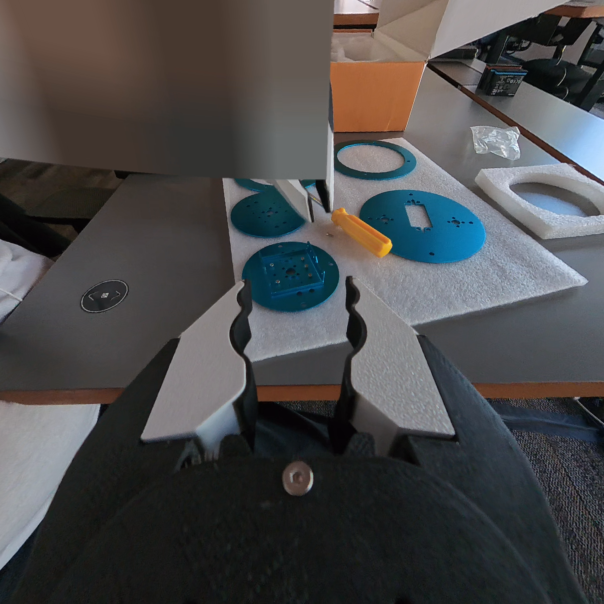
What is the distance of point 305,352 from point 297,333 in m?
0.014

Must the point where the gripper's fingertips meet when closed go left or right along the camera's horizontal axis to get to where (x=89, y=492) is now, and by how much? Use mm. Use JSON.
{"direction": "left", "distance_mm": 42}

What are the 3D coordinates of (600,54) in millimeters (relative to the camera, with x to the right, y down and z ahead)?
(1842, -1531, 1566)

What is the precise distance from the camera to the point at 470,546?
42 mm

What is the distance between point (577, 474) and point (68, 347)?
1.165 m

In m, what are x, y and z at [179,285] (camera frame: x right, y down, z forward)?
(-0.102, -0.014, 0.211)

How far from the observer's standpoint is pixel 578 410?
2.665ft

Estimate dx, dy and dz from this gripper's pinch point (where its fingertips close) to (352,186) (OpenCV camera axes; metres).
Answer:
(0.061, -0.124, 0.148)

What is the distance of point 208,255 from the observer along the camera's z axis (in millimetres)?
233

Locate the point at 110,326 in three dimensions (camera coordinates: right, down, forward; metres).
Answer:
(-0.141, 0.018, 0.187)

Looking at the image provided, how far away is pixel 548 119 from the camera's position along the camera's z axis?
0.445m

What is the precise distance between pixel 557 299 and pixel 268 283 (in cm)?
22.9

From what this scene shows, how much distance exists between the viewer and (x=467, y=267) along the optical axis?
8.56 inches

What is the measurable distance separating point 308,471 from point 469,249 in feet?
0.809

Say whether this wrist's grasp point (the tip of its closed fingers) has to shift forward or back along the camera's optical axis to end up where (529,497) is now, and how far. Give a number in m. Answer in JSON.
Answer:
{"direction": "back", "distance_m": 0.102}

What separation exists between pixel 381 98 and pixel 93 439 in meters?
0.493

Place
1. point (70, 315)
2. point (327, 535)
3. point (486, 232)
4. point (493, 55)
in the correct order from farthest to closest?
point (493, 55) → point (486, 232) → point (70, 315) → point (327, 535)

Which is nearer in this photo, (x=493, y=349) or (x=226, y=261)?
(x=493, y=349)

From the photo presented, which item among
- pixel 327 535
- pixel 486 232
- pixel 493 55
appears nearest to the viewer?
pixel 327 535

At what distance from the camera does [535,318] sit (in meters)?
0.189

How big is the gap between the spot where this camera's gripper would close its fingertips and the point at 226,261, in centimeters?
10.3

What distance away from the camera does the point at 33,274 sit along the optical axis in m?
0.227

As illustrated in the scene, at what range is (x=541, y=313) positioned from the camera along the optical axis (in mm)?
192

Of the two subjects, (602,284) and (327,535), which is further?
(602,284)

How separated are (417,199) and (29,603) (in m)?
0.335

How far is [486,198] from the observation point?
11.47 inches
